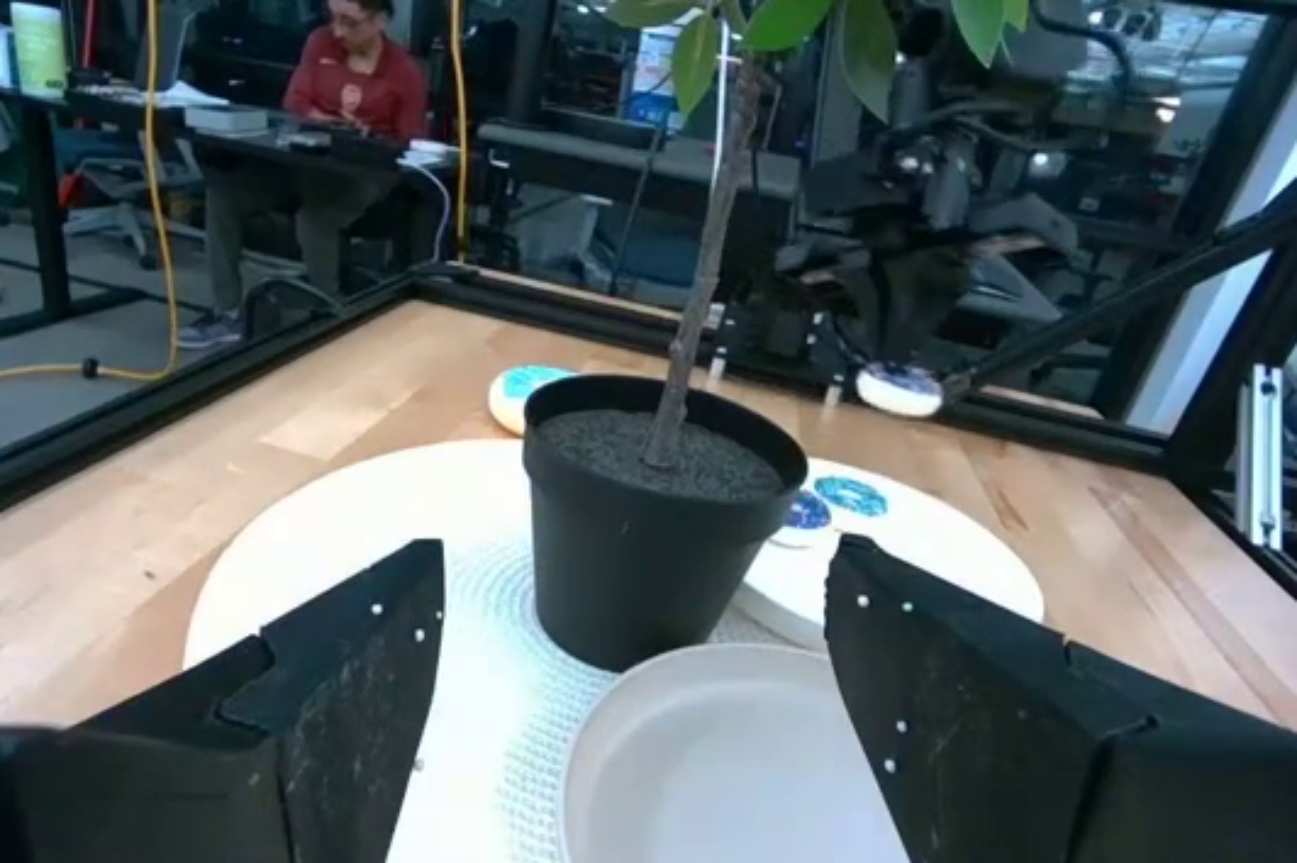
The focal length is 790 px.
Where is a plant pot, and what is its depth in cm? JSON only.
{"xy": [644, 552], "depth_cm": 30.0}
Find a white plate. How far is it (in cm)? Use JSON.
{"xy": [720, 781], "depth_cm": 29.3}
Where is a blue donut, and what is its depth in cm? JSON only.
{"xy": [849, 493], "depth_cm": 49.5}
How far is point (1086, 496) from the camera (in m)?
0.62
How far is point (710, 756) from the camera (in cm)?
30.3
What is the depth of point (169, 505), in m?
0.40
